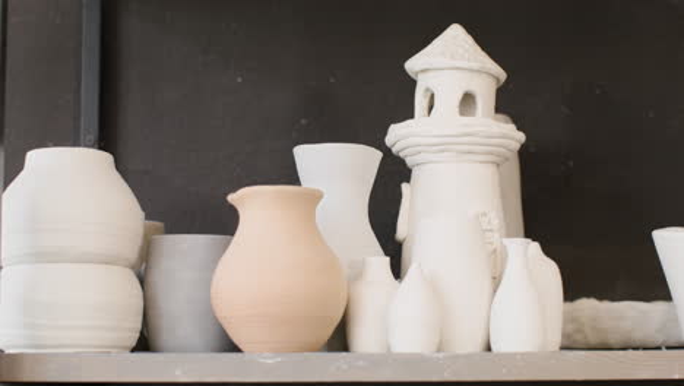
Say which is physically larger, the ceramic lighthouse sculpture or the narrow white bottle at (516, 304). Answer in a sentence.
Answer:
Between the narrow white bottle at (516, 304) and the ceramic lighthouse sculpture, the one that would be longer end to end is the ceramic lighthouse sculpture.
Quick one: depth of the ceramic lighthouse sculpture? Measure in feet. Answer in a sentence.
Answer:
Seen from the camera, the ceramic lighthouse sculpture lies at a depth of 6 ft.
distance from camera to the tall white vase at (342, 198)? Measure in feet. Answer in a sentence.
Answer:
The camera's distance to the tall white vase at (342, 198) comes out to 6 ft.
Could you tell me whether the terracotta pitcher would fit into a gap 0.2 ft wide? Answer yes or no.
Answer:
no
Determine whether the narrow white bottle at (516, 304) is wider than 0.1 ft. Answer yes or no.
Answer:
yes
